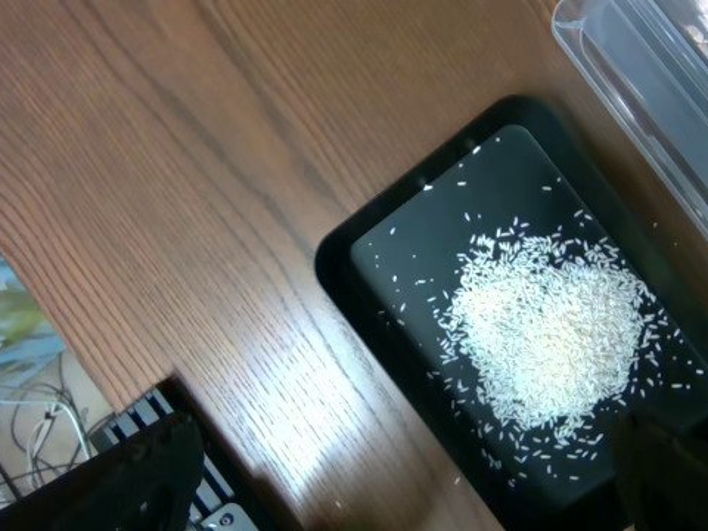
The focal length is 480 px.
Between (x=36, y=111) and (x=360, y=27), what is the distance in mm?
277

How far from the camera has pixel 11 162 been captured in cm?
42.5

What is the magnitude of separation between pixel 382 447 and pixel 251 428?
106mm

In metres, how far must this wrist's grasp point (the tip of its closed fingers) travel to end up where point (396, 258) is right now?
0.263

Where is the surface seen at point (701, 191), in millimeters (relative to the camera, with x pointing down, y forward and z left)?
(-51, 304, -238)

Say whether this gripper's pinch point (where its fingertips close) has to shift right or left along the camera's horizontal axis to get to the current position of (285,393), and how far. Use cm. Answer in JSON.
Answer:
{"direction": "left", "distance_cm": 6.1}

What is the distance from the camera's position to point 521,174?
0.331 m

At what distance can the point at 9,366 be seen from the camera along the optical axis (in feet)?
2.858

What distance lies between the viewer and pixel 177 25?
385 millimetres

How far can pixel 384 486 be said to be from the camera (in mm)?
368

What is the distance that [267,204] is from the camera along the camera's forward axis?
37.6 cm

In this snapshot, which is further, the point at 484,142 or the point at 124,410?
the point at 124,410

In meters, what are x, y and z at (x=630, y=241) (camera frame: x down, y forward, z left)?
(-0.017, 0.317, -0.193)

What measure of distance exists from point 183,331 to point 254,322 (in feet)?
0.199

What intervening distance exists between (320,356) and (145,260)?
16.2cm

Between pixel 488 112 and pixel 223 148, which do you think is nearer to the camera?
pixel 488 112

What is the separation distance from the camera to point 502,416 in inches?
13.48

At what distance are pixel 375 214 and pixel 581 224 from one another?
147 mm

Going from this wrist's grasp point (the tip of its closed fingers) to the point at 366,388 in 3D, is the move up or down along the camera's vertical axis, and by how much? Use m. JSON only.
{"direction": "down", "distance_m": 0.060}

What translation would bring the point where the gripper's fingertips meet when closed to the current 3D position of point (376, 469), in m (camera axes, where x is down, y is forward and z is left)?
(0.124, 0.273, -0.010)

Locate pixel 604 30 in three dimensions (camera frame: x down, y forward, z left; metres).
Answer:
(-0.162, 0.312, -0.172)

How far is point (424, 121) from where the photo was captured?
1.135 feet

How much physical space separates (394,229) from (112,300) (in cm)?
23.9

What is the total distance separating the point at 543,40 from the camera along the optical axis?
0.325 metres

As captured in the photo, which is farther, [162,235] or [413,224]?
[162,235]
